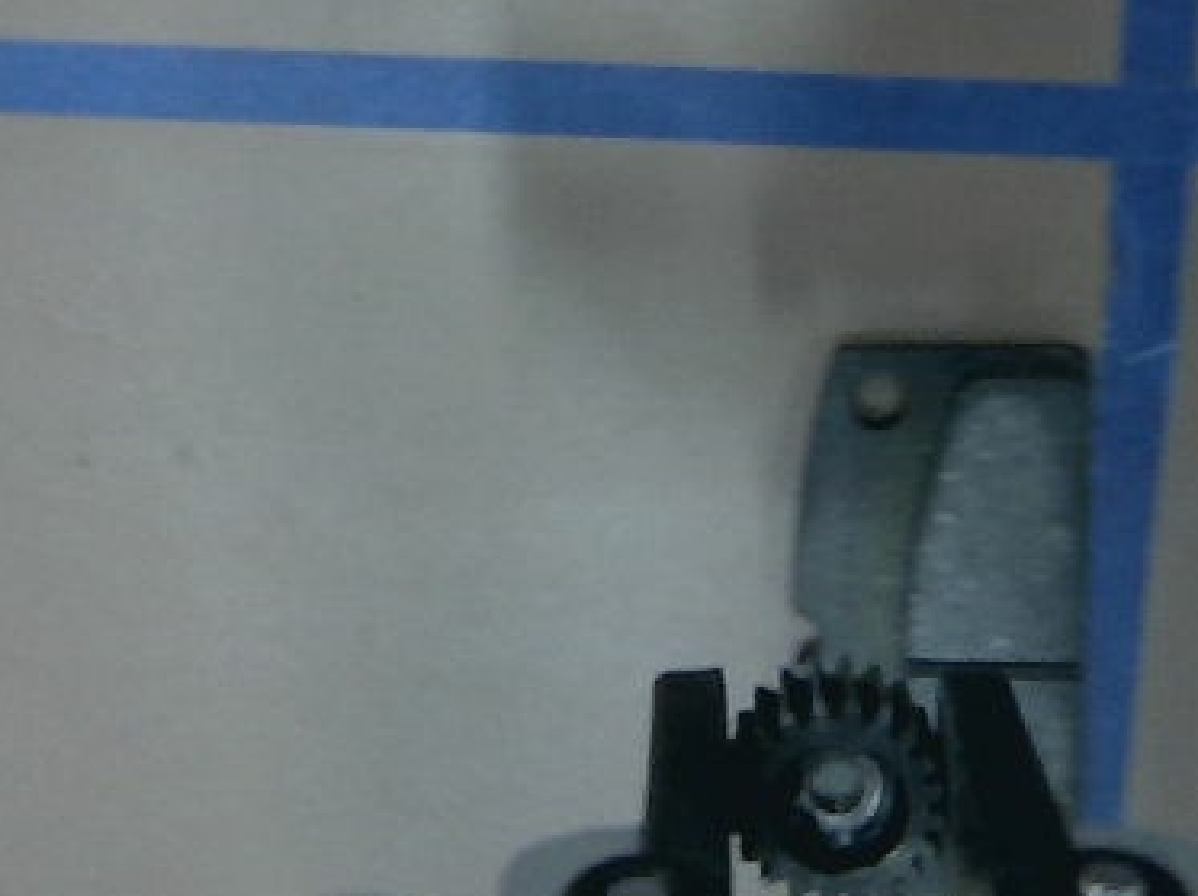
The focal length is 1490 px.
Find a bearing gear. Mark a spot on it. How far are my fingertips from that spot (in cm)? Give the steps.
Where the fingertips would meet: at (830, 764), depth ≈ 16.0 cm
Bearing gear: at (839, 756), depth ≈ 14.1 cm
Ahead = object depth - fingertip depth = 14.1 - 16.0 = -1.9 cm
Right of the fingertips ≈ -0.1 cm
Down from the fingertips ≈ -0.8 cm
Total distance = sqrt(ahead^2 + right^2 + down^2) = sqrt((-1.9)^2 + (-0.1)^2 + (-0.8)^2) = 2.1 cm
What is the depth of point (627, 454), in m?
0.209
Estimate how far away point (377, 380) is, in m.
0.207
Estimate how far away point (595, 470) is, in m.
0.210
